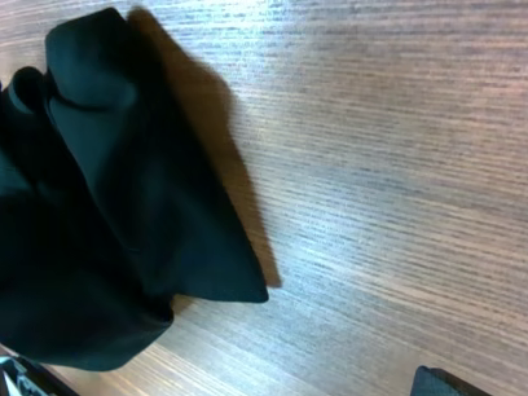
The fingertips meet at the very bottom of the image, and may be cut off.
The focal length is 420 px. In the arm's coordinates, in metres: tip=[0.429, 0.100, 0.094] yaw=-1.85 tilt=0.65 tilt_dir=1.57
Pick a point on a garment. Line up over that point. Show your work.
Garment: pixel (95, 228)
Spot straight below the gripper: (377, 200)
Offset right in the picture: about -0.131 m
Offset up in the picture: about -0.044 m
Picture right, in the arm's axes = (cos(yaw), sin(yaw)) = (cos(-1.85), sin(-1.85)) = (-0.276, -0.961)
Picture up, in the arm's axes = (-sin(yaw), cos(yaw)) = (0.961, -0.276)
Move = offset right * picture right + offset up * picture up = -0.131 * (-0.276, -0.961) + (-0.044) * (0.961, -0.276) = (-0.006, 0.138) m
New position = tip + move = (0.429, 0.100) + (-0.006, 0.138) = (0.423, 0.238) m
Length of the move = sqrt((-0.006)^2 + 0.138^2) = 0.138 m
Already lined up (within 0.02 m)? 0.138 >= 0.02, so no
